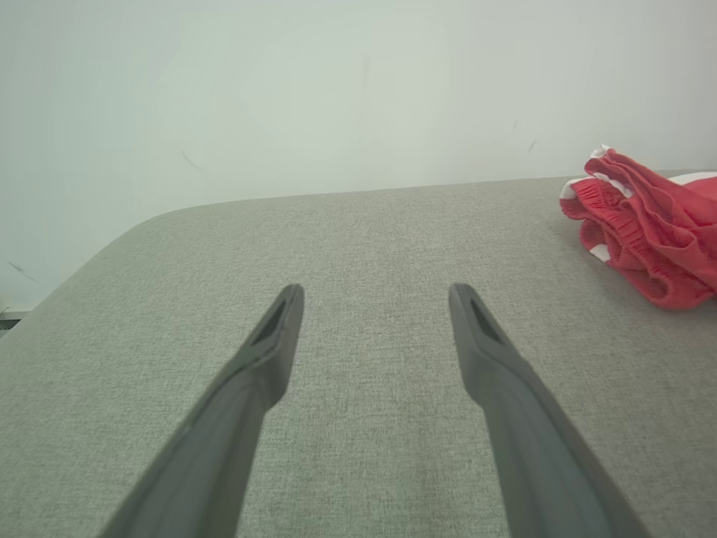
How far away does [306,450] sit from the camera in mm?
184

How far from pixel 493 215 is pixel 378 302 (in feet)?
0.556

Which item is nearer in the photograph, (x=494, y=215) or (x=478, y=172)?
(x=494, y=215)

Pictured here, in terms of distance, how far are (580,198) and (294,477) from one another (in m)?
0.276

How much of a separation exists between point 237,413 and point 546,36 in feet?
2.196

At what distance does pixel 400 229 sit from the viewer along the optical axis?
1.146 ft

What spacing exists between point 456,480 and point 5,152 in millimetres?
890

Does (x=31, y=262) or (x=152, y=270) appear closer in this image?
(x=152, y=270)

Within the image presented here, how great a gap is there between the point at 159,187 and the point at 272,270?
18.96 inches

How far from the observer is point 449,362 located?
0.701 ft

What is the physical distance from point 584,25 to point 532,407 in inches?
26.33

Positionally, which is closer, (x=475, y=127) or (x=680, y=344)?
(x=680, y=344)

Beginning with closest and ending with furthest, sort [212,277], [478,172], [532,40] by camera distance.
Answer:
[212,277] < [532,40] < [478,172]

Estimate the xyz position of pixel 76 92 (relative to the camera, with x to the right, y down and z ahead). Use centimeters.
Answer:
(-46.1, -28.9, 59.5)

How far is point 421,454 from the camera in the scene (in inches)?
6.89

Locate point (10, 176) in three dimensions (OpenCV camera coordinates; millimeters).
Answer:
(-647, -172, 667)

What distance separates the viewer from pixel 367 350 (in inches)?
9.03

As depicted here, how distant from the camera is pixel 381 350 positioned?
0.747 feet

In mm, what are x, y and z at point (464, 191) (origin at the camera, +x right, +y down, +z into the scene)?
(127, -92, 429)

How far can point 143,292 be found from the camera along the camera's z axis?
0.322 meters

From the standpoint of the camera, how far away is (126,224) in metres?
0.709

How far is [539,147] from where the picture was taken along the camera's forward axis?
0.609 m

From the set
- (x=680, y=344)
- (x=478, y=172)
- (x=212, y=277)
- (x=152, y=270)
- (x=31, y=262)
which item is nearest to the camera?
(x=680, y=344)
